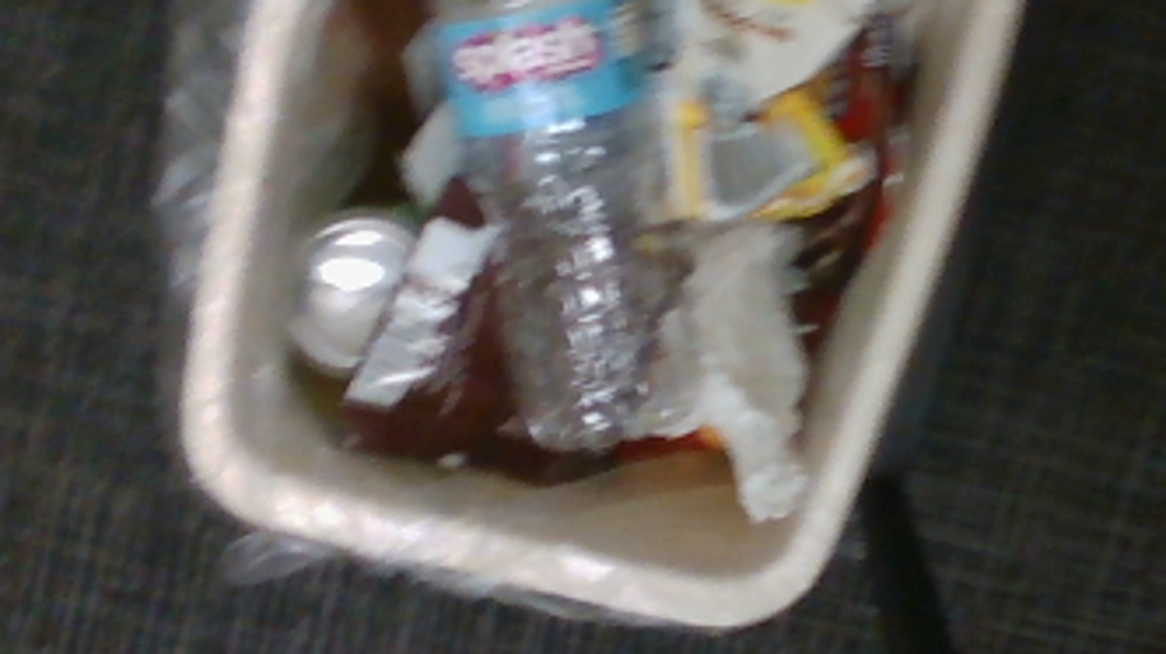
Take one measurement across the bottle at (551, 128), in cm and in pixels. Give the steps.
Actual span: about 6.2 cm
Edges: (463, 140), (647, 116)
Span in pixels = sqrt((647 - 463)^2 + (140 - 116)^2) = 186 px
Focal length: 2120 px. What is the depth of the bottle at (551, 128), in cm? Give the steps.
Distance = focal length * actual span / span in pixels = 2120 * 6.2 / 186 = 70.7 cm
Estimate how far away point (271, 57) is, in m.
0.647
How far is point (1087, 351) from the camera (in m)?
1.055
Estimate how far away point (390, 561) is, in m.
0.680
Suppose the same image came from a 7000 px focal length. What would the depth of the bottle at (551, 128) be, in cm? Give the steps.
Distance = focal length * actual span / span in pixels = 7000 * 6.2 / 186 = 233.3 cm
